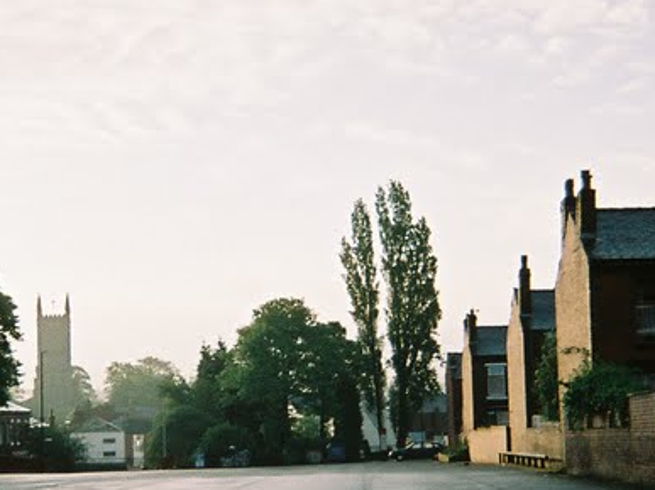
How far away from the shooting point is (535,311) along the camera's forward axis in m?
65.8

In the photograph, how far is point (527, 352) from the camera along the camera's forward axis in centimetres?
6209

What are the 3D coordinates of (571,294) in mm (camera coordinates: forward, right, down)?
(49217, 9206, 1965)

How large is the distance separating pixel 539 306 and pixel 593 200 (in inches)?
814

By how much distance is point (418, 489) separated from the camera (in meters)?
30.4

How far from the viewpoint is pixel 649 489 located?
26.8 meters

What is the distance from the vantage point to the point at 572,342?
4888 centimetres

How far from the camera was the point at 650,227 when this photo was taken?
47.6 meters

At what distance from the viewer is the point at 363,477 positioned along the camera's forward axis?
40230 mm

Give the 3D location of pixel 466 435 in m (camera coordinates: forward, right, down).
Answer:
(77.18, 8.37, 11.64)

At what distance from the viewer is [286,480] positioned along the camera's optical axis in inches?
1524

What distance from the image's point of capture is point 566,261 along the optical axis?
165ft

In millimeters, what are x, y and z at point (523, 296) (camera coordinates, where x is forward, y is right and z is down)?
(62959, 9519, 2599)
